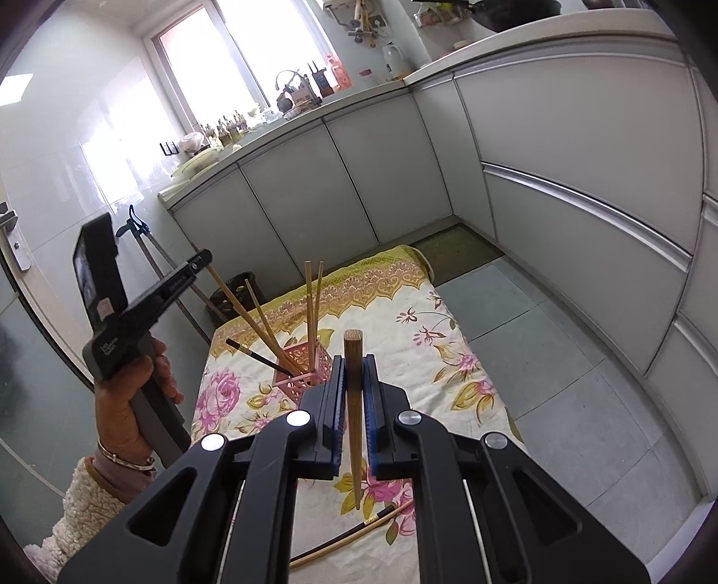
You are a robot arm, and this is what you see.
What's the z-distance of the floral cloth near [448, 324] from the camera? In cm, please. Digits only. If something is missing from the image, reply missing.
46.5
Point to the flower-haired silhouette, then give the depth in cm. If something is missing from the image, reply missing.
missing
